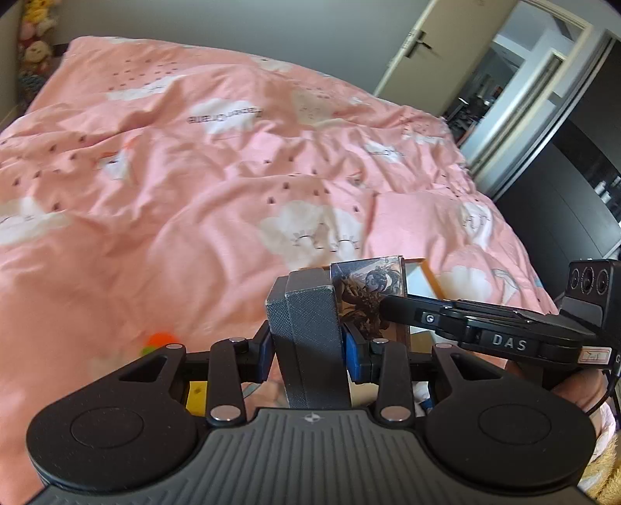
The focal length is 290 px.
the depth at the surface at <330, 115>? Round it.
~34 inches
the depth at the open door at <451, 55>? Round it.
~65 inches
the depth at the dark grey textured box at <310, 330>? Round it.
~5 inches
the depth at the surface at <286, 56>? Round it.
~61 inches
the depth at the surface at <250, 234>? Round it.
~17 inches
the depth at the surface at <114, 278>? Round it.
~12 inches
